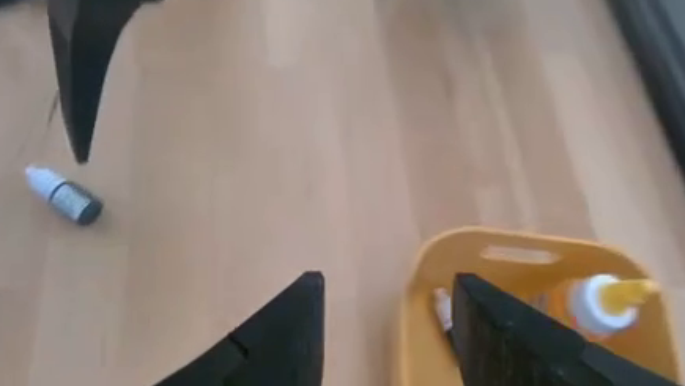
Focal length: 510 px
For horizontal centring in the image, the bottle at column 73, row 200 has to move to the right.
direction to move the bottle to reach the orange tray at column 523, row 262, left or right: right
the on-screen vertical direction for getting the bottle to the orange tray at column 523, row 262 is down
